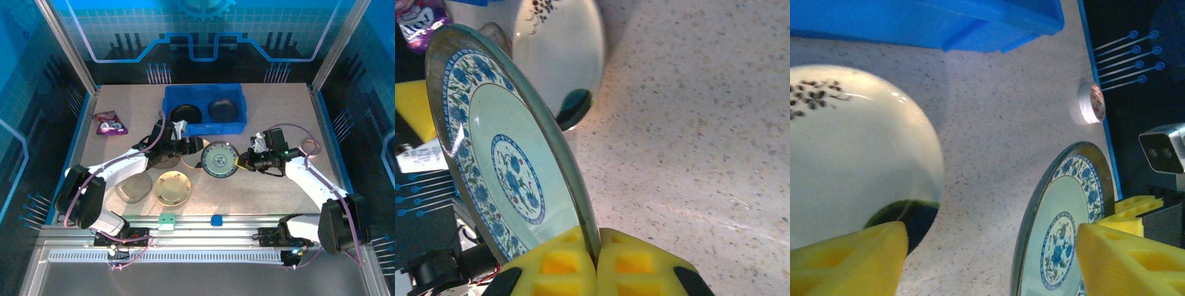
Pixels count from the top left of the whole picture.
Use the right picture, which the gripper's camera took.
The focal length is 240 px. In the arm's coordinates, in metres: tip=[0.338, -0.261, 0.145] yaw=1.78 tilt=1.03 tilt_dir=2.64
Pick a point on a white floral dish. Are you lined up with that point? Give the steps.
White floral dish: pixel (852, 154)
Spot straight below the gripper: (864, 219)
Offset right in the image ≈ -0.015 m
Offset up in the image ≈ 0.048 m
Image right, in the arm's axes = (cos(yaw), sin(yaw)) = (cos(1.78), sin(1.78)) = (-0.208, 0.978)
Image up, in the arm's axes = (-sin(yaw), cos(yaw)) = (-0.978, -0.208)
Move = offset right · image right + offset up · image up = -0.015 · (-0.208, 0.978) + 0.048 · (-0.978, -0.208) = (-0.044, -0.025) m
New position = tip + move = (0.338, -0.261) + (-0.044, -0.025) = (0.294, -0.286) m
Length of the move = √((-0.044)² + (-0.025)²) = 0.051 m
Lined up (within 0.02 m)? 0.051 ≥ 0.02, so no
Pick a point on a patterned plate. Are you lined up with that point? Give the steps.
Patterned plate: pixel (1061, 228)
Spot straight below the gripper: (864, 219)
Offset right in the image ≈ 0.106 m
Offset up in the image ≈ -0.005 m
Image right, in the arm's axes = (cos(yaw), sin(yaw)) = (cos(1.78), sin(1.78)) = (-0.208, 0.978)
Image up, in the arm's axes = (-sin(yaw), cos(yaw)) = (-0.978, -0.208)
Move = offset right · image right + offset up · image up = 0.106 · (-0.208, 0.978) + (-0.005) · (-0.978, -0.208) = (-0.017, 0.105) m
New position = tip + move = (0.338, -0.261) + (-0.017, 0.105) = (0.321, -0.156) m
Length of the move = √((-0.017)² + 0.105²) = 0.106 m
Lined up (within 0.02 m)? 0.106 ≥ 0.02, so no
